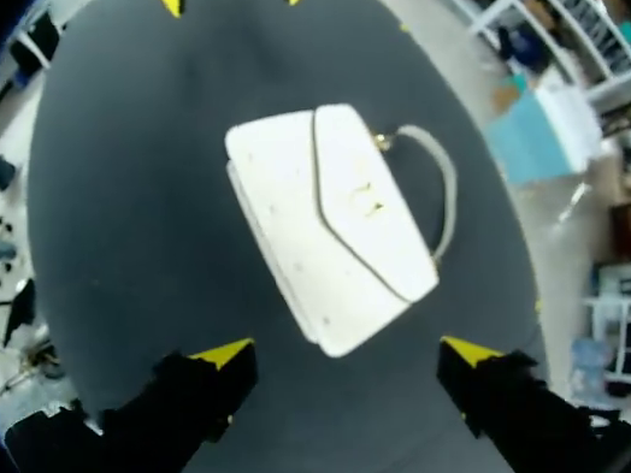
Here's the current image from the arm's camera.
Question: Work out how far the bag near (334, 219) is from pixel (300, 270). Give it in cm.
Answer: 4.6

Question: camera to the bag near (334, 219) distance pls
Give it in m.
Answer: 0.195

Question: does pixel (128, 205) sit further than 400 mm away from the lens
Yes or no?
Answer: no

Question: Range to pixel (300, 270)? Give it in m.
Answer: 0.187

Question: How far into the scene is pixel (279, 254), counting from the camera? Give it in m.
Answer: 0.185

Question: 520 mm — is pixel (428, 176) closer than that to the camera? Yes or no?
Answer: yes

